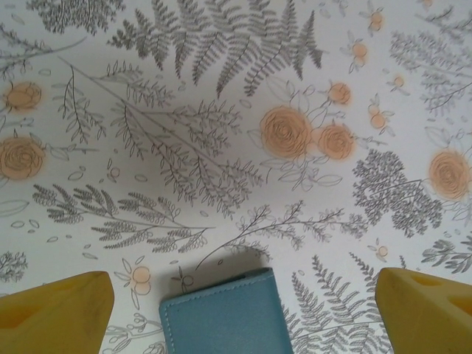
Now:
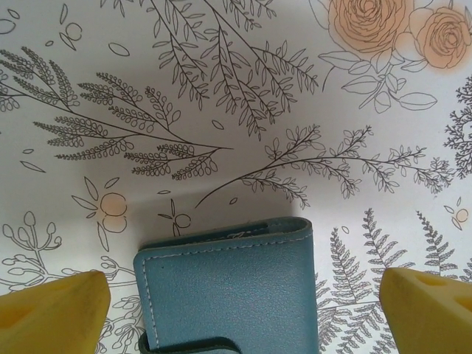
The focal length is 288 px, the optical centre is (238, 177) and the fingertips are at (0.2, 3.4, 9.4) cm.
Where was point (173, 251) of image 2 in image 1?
[184, 298]
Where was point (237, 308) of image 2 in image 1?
[231, 334]
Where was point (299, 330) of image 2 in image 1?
[276, 346]
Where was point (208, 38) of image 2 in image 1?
[192, 164]
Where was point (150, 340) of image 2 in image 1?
out of view
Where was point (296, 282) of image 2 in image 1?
[268, 310]
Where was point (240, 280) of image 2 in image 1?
[230, 313]
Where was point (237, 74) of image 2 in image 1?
[212, 182]
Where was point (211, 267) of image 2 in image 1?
[209, 306]
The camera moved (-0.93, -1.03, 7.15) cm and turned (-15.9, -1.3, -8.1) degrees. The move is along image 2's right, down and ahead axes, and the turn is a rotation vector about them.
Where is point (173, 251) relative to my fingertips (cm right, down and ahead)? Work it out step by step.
In image 1: (184, 298)
Lens distortion: small
Without the rotation = (184, 298) rotated by (15.9, 1.3, 8.1) degrees = (184, 204)
Shift in y = 204 - 251 = -47 px
Pixels from centre = 204 - 177 = 27 px
Depth = (focal length * move down - pixels from centre * move ahead) / shift = (288 * (-1.03) - 27 * 7.15) / (-47) = (-296.64 - 193.05) / (-47) = -489.69 / (-47) = 10.4 cm
Right of the camera = (x - centre x) * depth / focal length = (173 - 238) * 10.4 / 288 = -2.3 cm
Down from the camera = (y - centre y) * depth / focal length = (251 - 177) * 10.4 / 288 = 2.7 cm
Offset = (right, down, depth) - fingertips = (-2.3, 2.7, 10.4) - (0.2, 3.4, 9.4) = (-2.5, -0.7, 1.0) cm
Between the fingers? maybe
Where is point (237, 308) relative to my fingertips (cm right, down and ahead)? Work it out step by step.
In image 1: (231, 334)
Lens distortion: small
Without the rotation = (231, 334) rotated by (15.9, 1.3, 8.1) degrees = (223, 240)
Shift in y = 240 - 308 = -68 px
Pixels from centre = 240 - 177 = 63 px
Depth = (focal length * move down - pixels from centre * move ahead) / shift = (288 * (-1.03) - 63 * 7.15) / (-68) = (-296.64 - 450.45) / (-68) = -747.09 / (-68) = 11.0 cm
Right of the camera = (x - centre x) * depth / focal length = (237 - 238) * 11.0 / 288 = 0.0 cm
Down from the camera = (y - centre y) * depth / focal length = (308 - 177) * 11.0 / 288 = 5.0 cm
Offset = (right, down, depth) - fingertips = (0.0, 5.0, 11.0) - (0.2, 3.4, 9.4) = (-0.2, 1.6, 1.6) cm
Between the fingers? no
